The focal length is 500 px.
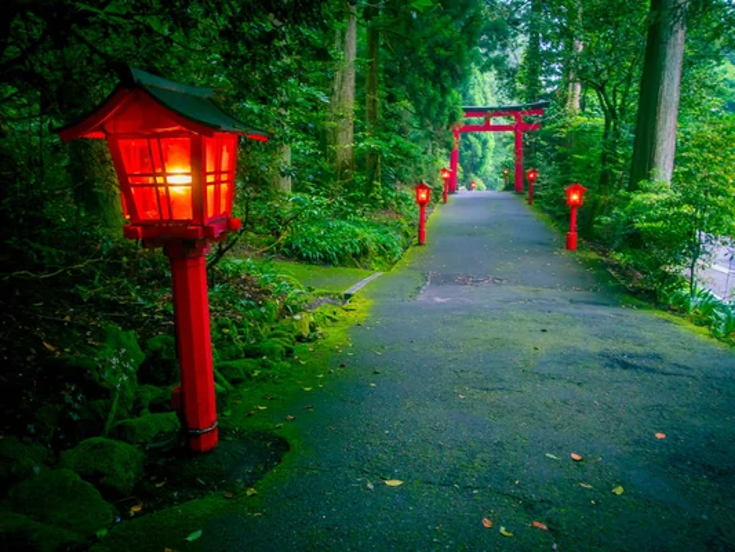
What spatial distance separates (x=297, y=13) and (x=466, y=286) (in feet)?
25.1

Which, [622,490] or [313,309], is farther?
[313,309]

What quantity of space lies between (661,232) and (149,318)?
842 centimetres

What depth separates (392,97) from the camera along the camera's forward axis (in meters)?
17.8

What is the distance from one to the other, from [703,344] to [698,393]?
1886mm

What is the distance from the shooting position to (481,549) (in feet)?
7.96

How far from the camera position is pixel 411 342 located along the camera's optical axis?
5766mm

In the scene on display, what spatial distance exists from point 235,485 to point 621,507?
2.18m

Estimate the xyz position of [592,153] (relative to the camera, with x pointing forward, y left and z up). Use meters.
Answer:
(18.24, -8.22, 4.46)

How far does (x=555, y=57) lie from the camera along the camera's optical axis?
15.5 m

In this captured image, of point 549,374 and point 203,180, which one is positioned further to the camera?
point 549,374

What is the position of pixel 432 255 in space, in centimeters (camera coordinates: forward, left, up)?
(1383, -179, 55)

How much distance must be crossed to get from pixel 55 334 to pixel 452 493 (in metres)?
3.13

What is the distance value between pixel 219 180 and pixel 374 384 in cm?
235

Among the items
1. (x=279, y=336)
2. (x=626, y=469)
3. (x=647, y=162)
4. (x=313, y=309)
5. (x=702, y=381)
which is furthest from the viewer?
(x=647, y=162)

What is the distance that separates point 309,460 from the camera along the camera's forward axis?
3.25 m

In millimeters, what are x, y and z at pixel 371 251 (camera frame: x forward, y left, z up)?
(12314, -105, 587)

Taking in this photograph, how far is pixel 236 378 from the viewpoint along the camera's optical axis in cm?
451

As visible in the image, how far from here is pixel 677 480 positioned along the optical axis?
9.81 ft

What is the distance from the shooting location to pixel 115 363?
360 cm

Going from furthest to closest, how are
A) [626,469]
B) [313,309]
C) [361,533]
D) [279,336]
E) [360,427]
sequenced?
[313,309] > [279,336] > [360,427] > [626,469] > [361,533]

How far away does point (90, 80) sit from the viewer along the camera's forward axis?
414cm

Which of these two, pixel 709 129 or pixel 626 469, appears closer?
pixel 626 469
